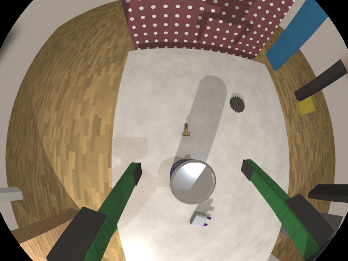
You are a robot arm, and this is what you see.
distance the plug @ <199, 219> to the bolt @ <186, 131> - 0.22 m
depth gap the gear @ <235, 105> vs the plug @ <199, 219> - 0.08 m
the bolt @ <186, 131> observed depth - 0.28 m
the can @ <192, 181> depth - 0.17 m
